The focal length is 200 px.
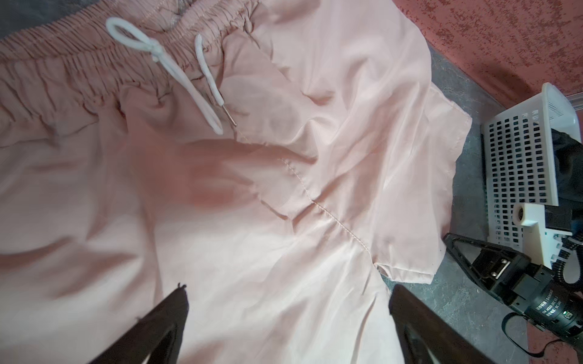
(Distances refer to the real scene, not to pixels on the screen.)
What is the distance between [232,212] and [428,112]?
1.307ft

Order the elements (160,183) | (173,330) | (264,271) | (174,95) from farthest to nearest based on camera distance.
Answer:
(264,271) > (174,95) > (160,183) > (173,330)

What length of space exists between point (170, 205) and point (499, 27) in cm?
60.7

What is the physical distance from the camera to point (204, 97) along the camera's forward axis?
18.3cm

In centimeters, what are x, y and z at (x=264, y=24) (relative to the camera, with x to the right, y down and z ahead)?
(-2.4, -14.7, 20.6)

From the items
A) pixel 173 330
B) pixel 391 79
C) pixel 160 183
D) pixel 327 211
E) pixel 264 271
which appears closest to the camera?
pixel 173 330

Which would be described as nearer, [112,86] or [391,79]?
[112,86]

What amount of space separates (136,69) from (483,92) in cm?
70.0

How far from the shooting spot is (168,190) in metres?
0.144

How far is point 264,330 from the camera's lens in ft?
0.639

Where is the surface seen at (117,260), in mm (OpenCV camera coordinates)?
(-128, 56, 153)

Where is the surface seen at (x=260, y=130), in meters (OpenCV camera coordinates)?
(-0.029, -0.048, 0.211)

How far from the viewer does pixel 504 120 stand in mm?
435

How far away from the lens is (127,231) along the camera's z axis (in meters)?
0.157

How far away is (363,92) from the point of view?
0.270m

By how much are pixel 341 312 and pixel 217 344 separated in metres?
0.136

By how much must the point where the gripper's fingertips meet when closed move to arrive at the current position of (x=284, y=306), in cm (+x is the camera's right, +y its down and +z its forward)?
(-0.4, 6.7, 11.1)

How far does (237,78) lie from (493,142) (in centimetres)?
56.5

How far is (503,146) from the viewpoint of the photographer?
43.2cm

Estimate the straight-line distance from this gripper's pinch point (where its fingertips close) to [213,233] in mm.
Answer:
80

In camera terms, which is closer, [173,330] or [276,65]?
[173,330]

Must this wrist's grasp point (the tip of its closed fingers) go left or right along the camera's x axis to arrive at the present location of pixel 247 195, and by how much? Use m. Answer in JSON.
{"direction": "left", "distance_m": 0.034}

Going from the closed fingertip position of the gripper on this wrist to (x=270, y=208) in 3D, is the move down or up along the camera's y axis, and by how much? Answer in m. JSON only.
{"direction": "up", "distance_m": 0.027}

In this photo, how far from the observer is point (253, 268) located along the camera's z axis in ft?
0.604

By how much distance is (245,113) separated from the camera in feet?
0.661

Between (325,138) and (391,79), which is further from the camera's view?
(391,79)

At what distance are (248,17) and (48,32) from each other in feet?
0.496
